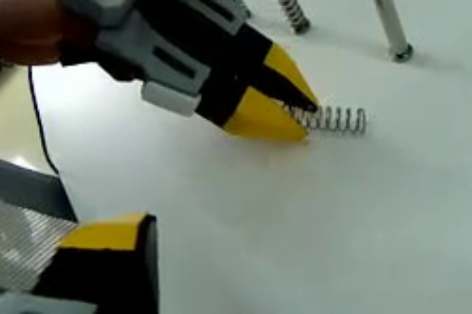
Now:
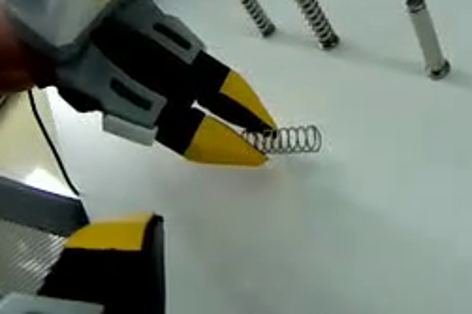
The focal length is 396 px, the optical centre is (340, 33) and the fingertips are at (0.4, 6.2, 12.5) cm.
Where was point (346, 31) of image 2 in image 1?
[318, 16]
